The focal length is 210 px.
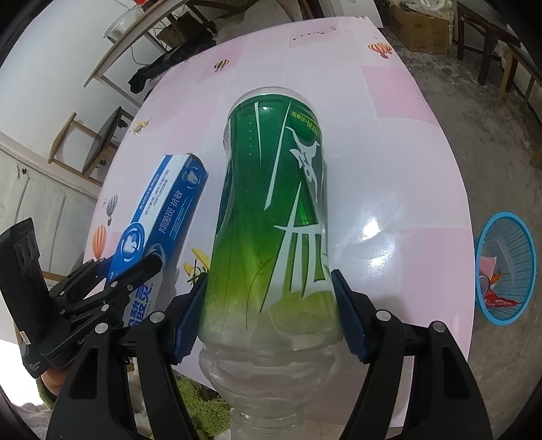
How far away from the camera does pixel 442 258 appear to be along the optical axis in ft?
0.34

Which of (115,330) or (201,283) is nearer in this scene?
(115,330)

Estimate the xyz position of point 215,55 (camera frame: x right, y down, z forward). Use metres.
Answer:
(-0.122, -0.393, 0.356)

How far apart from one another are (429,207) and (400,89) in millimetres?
135

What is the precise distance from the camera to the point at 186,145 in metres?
0.25

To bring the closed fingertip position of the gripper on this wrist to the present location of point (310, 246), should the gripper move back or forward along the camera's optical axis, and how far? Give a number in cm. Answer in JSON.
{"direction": "back", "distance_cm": 4.2}

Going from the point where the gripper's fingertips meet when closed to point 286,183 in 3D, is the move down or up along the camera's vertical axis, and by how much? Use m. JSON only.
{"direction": "up", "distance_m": 0.054}

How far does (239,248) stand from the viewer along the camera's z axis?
0.09 metres

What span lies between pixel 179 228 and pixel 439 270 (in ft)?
0.71

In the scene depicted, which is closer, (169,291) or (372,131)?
(372,131)

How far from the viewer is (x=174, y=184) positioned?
0.575 feet

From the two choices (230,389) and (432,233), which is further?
(432,233)

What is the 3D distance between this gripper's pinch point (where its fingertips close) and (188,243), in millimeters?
104

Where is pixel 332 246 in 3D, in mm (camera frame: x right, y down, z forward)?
(44, 15, 138)

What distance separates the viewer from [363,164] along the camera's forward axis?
146 millimetres

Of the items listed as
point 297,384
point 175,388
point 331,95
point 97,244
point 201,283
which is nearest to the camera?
point 175,388

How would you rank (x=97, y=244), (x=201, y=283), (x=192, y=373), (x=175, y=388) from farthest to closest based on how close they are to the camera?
1. (x=97, y=244)
2. (x=192, y=373)
3. (x=201, y=283)
4. (x=175, y=388)

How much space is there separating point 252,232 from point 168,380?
64 mm

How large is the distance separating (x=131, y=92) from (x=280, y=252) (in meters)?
1.36

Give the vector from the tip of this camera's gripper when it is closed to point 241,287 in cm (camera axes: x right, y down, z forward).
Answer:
(-1.2, -1.1, -4.9)

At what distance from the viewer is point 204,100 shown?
10.96 inches

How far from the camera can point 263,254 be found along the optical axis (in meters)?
0.08

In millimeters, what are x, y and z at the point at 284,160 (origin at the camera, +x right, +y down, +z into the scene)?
(7, -29, 91)

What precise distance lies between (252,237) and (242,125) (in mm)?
61

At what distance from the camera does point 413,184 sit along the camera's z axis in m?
0.12

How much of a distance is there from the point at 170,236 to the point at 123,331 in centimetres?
12.1

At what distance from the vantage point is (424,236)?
11.3 cm
